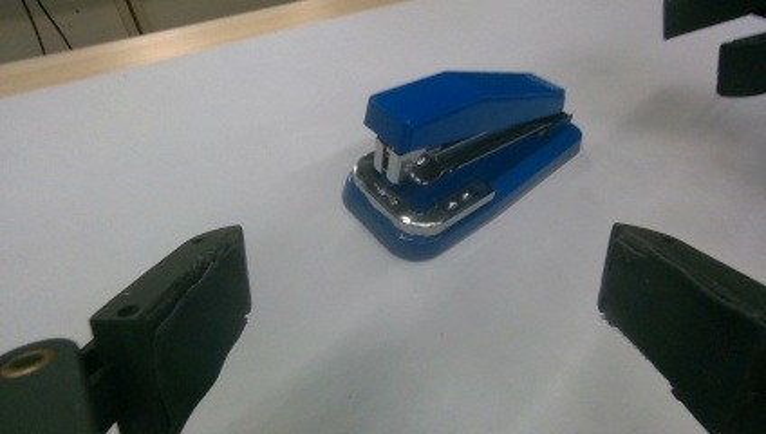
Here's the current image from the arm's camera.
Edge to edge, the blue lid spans 2.5cm.
